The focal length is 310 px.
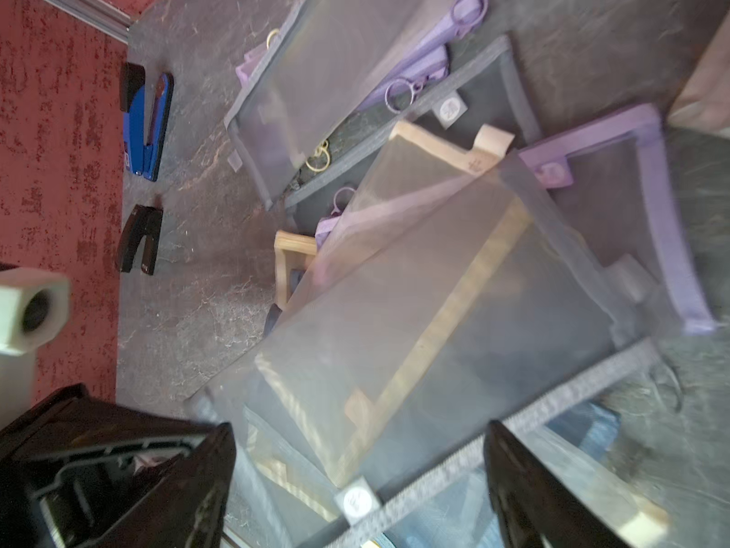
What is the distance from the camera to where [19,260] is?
49.2cm

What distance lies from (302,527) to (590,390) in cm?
16.4

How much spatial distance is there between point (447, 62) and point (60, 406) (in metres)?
0.323

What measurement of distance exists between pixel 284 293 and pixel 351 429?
16.3cm

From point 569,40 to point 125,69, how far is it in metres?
0.547

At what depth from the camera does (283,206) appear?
331 mm

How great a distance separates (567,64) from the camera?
0.197 m

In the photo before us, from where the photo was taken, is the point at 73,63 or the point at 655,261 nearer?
the point at 655,261

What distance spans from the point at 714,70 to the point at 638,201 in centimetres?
6.5

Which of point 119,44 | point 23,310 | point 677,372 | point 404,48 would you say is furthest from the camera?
point 119,44

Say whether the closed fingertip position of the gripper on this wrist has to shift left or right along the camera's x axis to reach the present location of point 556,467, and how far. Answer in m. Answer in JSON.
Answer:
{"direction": "right", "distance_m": 0.114}

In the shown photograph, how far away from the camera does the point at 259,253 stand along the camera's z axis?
13.81 inches

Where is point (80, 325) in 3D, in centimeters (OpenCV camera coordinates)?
(-54.4, 9.1, 56.3)

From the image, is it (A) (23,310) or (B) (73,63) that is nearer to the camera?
(A) (23,310)

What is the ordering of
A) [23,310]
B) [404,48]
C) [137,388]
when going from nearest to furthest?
[23,310]
[404,48]
[137,388]

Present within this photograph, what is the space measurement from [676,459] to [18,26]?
93.3cm

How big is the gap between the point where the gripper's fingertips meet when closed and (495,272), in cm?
11.1

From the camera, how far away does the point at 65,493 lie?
0.459 ft

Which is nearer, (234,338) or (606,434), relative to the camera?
(606,434)

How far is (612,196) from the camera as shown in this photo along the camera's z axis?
0.606ft

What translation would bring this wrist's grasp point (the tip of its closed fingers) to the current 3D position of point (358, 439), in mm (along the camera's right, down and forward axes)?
(-1, 38, 78)

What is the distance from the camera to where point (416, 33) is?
220mm

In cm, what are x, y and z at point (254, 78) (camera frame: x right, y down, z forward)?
(-11.1, -18.3, 30.2)

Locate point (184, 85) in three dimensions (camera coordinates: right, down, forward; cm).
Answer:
(-27.2, -26.4, 44.6)

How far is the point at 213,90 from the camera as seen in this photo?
40.6 cm

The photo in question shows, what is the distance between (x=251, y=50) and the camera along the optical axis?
36.4 cm

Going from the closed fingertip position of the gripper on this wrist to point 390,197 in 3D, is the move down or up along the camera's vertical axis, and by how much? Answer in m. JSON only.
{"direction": "up", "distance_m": 0.106}
